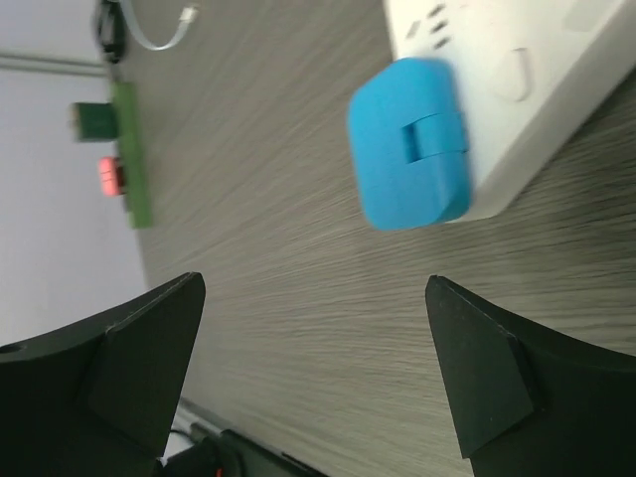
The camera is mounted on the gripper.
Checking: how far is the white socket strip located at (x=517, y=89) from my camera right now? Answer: 125 millimetres
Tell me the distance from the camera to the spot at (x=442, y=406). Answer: 219 millimetres
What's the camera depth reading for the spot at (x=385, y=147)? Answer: 166 millimetres
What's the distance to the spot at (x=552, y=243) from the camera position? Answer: 161 millimetres
